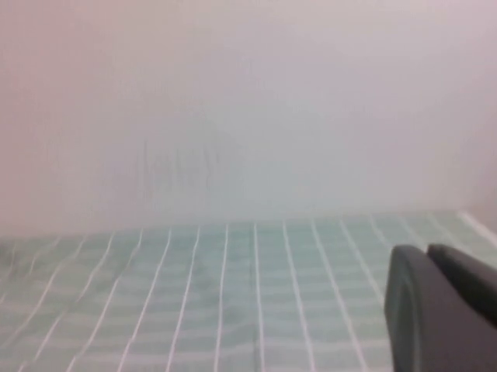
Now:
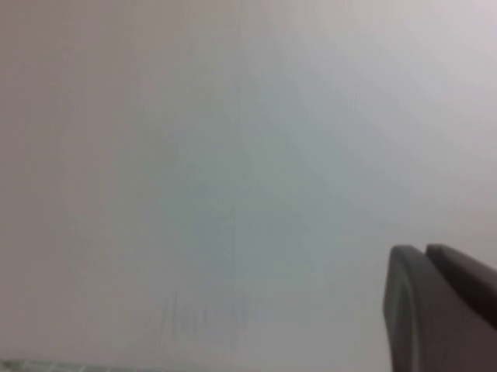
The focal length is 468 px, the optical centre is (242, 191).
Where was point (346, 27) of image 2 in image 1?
out of view
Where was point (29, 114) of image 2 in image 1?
out of view
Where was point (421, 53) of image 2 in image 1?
out of view
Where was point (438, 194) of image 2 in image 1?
out of view
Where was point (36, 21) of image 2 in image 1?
out of view
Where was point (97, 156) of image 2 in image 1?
out of view
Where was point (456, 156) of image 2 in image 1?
out of view
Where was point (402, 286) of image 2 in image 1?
on the gripper
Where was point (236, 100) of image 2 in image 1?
out of view
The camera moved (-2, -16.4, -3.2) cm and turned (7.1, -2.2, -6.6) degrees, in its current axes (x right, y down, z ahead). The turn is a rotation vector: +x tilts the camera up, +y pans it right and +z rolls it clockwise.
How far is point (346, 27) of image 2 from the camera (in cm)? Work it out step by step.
Match in image 1: out of view, so can't triangulate
Depth by eye ≈ 58.9 cm
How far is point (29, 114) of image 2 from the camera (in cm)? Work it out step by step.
Match in image 1: out of view, so can't triangulate
Depth by eye ≈ 67.5 cm
